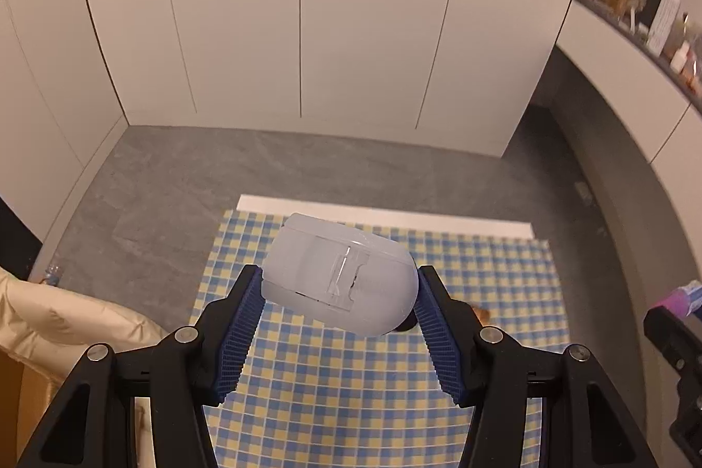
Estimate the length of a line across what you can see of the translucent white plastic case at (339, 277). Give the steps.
Physical span ≈ 3.8 cm
Endpoints: (326, 326), (354, 227)
Span in pixels = √((354 - 326)² + (326 - 227)²) = 103 px
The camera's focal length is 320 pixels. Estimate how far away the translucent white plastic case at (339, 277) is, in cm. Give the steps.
Depth = focal length × physical span / span in pixels = 320 × 3.8 / 103 = 11.8 cm
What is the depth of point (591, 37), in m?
0.665
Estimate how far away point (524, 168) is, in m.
1.311
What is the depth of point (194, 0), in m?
0.884
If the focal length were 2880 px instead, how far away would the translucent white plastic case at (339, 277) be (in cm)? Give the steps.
Depth = focal length × physical span / span in pixels = 2880 × 3.8 / 103 = 106.3 cm
